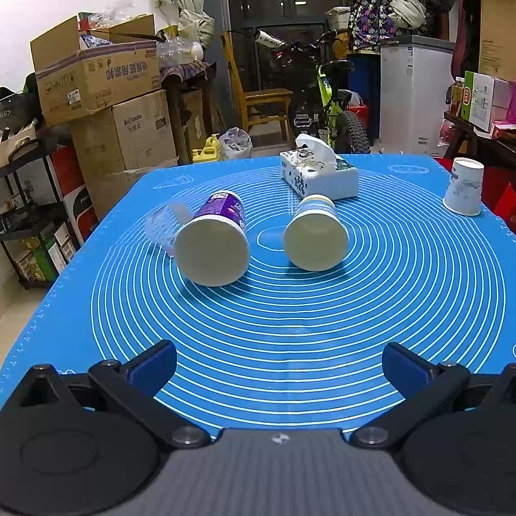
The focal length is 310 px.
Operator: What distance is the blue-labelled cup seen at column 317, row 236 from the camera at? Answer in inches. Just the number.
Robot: 13
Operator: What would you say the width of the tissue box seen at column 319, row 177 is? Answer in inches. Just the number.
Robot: 3
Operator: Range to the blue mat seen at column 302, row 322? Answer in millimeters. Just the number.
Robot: 288
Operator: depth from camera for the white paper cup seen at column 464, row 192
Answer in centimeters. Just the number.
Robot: 41
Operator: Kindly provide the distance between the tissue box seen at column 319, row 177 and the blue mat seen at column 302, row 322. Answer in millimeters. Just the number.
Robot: 244
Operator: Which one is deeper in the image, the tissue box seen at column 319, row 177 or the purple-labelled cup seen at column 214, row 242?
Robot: tissue box
